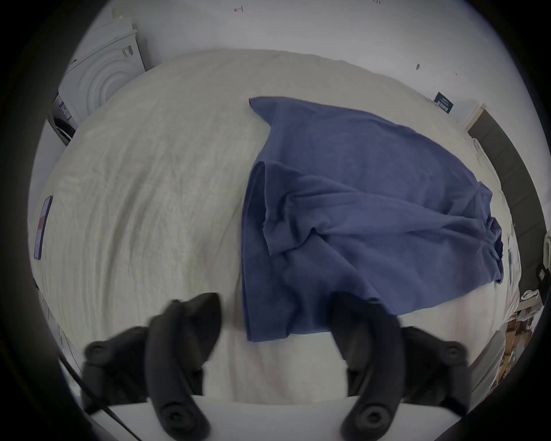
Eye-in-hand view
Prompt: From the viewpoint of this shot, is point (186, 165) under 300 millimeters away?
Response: Yes

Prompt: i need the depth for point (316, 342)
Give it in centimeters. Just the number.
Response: 10.3

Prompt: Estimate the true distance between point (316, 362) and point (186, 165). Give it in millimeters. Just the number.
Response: 226

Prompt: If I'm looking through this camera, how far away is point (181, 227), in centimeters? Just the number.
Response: 12.8

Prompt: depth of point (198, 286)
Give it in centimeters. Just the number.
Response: 11.3

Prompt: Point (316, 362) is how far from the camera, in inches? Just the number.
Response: 3.8

